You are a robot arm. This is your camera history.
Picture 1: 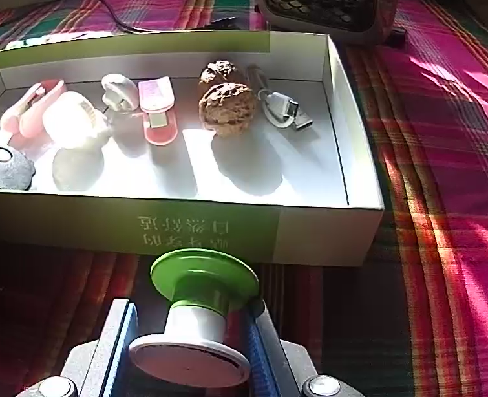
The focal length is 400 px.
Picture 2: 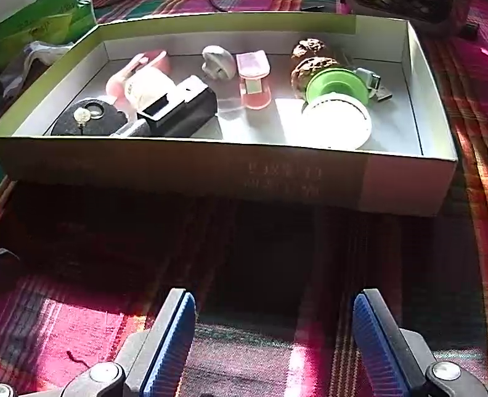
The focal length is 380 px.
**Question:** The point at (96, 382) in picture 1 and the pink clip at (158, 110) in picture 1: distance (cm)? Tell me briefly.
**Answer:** My estimate is 14 centimetres.

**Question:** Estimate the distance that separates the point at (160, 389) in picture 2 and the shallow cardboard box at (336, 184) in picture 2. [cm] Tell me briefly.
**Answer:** It comes to 11 centimetres.

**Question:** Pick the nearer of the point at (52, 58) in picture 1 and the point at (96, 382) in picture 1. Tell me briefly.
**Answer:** The point at (96, 382) in picture 1, it seems.

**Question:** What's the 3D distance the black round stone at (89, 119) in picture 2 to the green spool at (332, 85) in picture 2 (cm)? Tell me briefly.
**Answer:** 13 centimetres or so.

